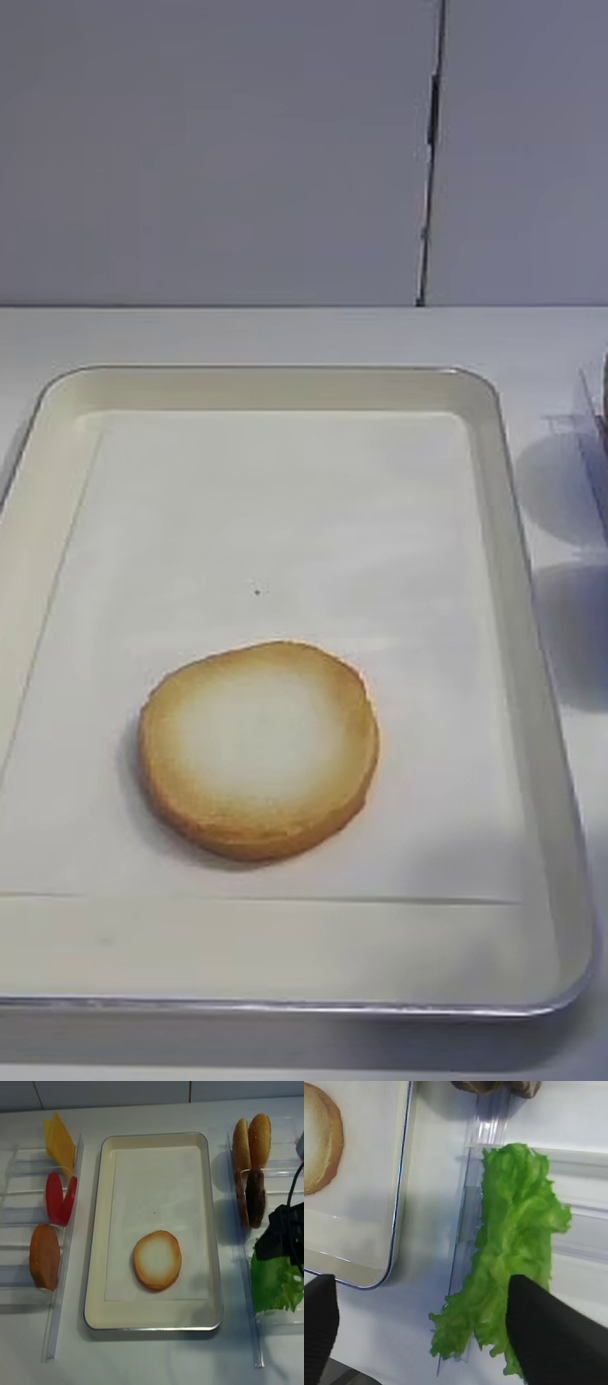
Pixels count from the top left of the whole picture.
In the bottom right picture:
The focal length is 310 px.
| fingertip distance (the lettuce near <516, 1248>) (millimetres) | 52 |
